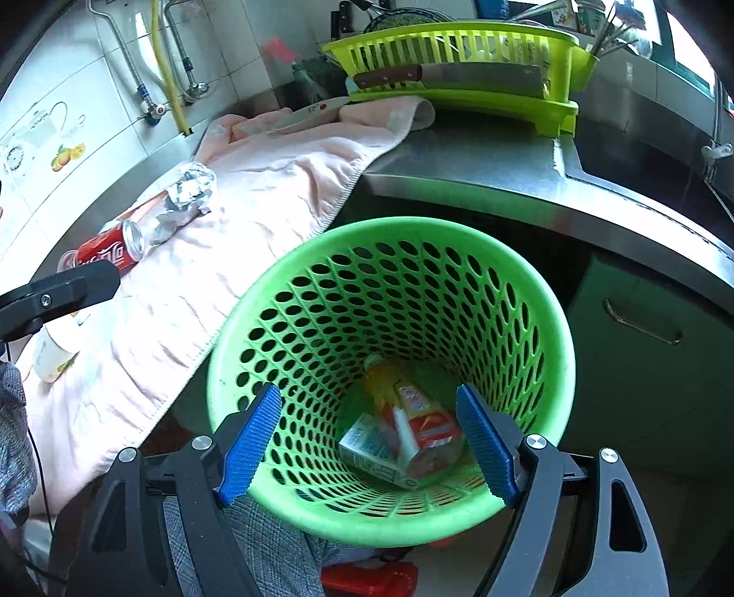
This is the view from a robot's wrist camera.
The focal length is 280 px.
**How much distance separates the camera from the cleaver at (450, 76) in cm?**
28.9 centimetres.

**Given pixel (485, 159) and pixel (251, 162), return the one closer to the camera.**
Pixel (485, 159).

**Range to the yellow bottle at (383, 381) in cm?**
31.4 centimetres.

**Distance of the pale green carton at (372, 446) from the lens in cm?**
31.0 centimetres.

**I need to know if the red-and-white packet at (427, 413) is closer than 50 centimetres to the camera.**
Yes.

